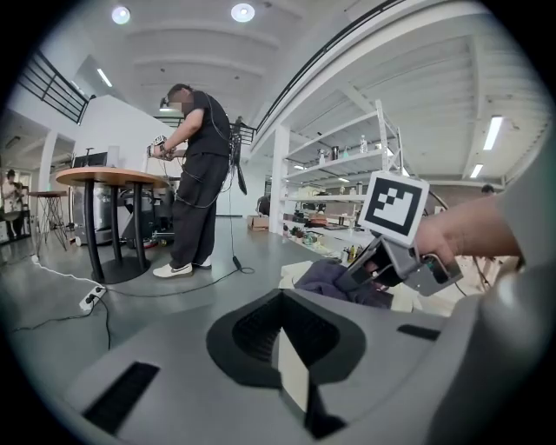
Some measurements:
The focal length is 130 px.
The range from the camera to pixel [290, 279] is 0.27 m.
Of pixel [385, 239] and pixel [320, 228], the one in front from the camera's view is pixel [385, 239].
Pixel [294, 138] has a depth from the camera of 3.07 m.
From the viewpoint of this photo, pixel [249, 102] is 4.52 m away.
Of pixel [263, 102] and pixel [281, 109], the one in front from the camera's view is pixel [281, 109].
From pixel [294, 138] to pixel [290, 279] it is 3.67 m.
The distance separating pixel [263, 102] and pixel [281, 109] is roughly 3.39 m.
